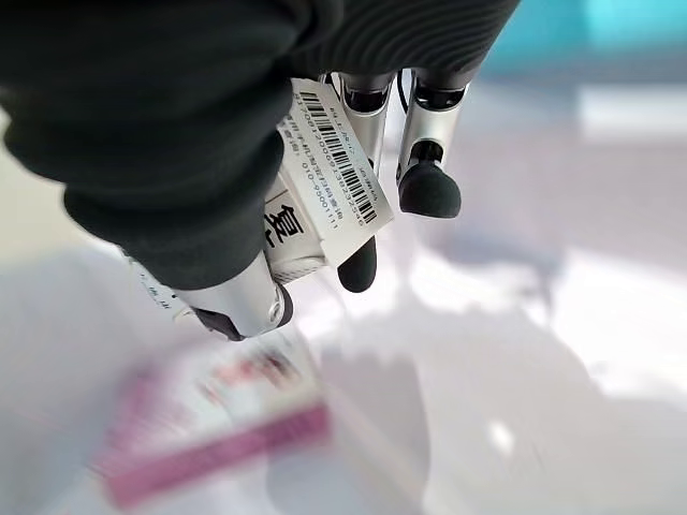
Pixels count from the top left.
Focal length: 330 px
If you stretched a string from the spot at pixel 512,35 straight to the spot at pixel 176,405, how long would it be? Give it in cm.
About 25 cm, straight-line.
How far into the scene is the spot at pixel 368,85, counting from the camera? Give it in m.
The depth is 0.09 m.
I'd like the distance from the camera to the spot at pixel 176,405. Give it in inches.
The camera is 6 in from the spot at pixel 176,405.
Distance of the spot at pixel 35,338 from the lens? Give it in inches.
The depth is 7 in.
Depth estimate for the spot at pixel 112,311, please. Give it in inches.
About 8 in from the camera.
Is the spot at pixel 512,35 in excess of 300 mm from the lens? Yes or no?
No
